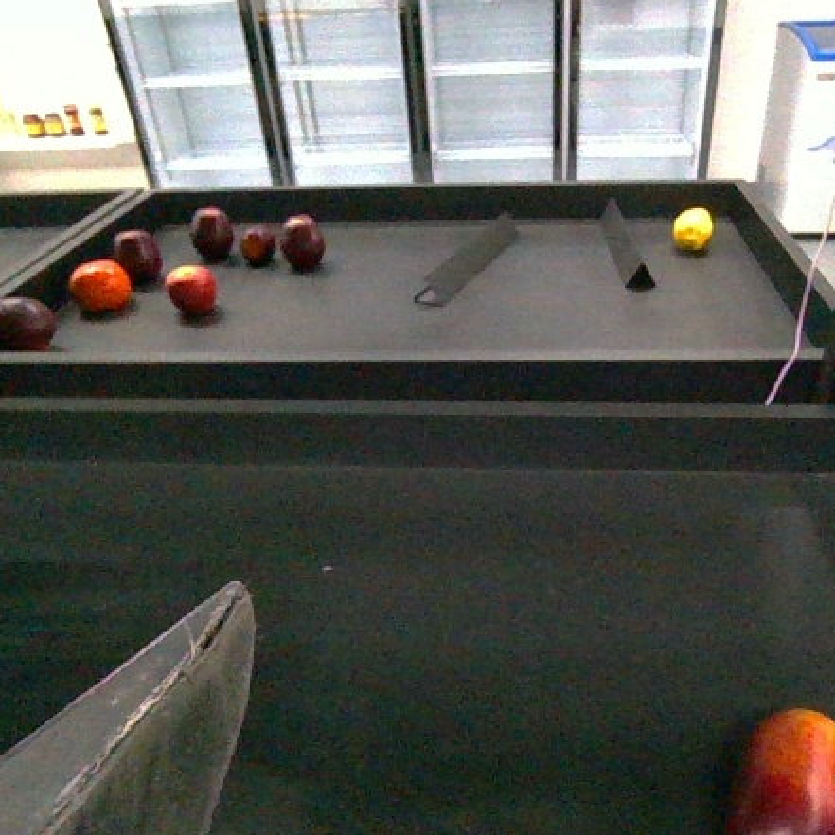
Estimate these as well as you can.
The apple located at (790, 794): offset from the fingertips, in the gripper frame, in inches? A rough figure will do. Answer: 6 right, then 13 down, then 8 forward
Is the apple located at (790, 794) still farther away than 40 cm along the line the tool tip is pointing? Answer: nope
